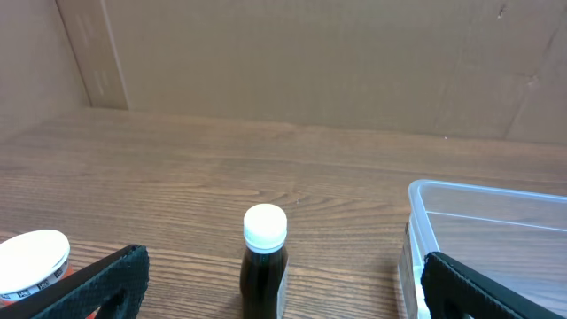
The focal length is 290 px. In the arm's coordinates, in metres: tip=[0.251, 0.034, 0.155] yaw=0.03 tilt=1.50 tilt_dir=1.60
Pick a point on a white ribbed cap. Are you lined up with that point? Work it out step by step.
White ribbed cap: at (264, 217)
Spot straight below the gripper: below the picture
Gap right in the picture ≈ -0.010 m
Gap up in the picture ≈ 0.081 m
Picture right, in the arm's axes = (cos(yaw), sin(yaw)) = (cos(0.03), sin(0.03)) = (1.000, 0.030)
Picture up, in the arm's axes = (-sin(yaw), cos(yaw)) = (-0.030, 1.000)
Move = gap right · picture right + gap up · picture up = -0.010 · (1.000, 0.030) + 0.081 · (-0.030, 1.000) = (-0.012, 0.081) m
Goal = tip + move = (0.251, 0.034) + (-0.012, 0.081) = (0.239, 0.115) m
Distance to move = √((-0.012)² + 0.081²) = 0.082 m
Lined up (within 0.02 m)? 0.082 ≥ 0.02, so no
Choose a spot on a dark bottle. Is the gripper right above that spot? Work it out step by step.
Dark bottle: at (264, 261)
Spot straight below the gripper: below the picture
Gap right in the picture ≈ -0.008 m
Gap up in the picture ≈ 0.061 m
Picture right, in the arm's axes = (cos(yaw), sin(yaw)) = (cos(0.03), sin(0.03)) = (1.000, 0.030)
Picture up, in the arm's axes = (-sin(yaw), cos(yaw)) = (-0.030, 1.000)
Move = gap right · picture right + gap up · picture up = -0.008 · (1.000, 0.030) + 0.061 · (-0.030, 1.000) = (-0.010, 0.061) m
Goal = tip + move = (0.251, 0.034) + (-0.010, 0.061) = (0.241, 0.095) m
Distance to move = √((-0.010)² + 0.061²) = 0.062 m
Lined up (within 0.02 m)? 0.062 ≥ 0.02, so no
